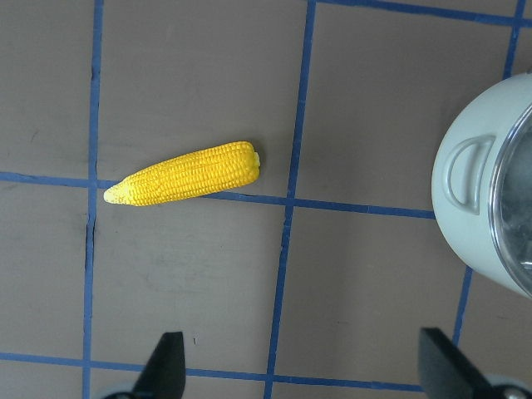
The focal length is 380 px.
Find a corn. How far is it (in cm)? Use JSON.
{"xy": [187, 174], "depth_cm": 42.0}
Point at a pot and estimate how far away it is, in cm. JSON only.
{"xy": [474, 208], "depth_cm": 35.3}
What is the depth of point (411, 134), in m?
0.463
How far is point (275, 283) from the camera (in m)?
0.488
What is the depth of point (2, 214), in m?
0.465
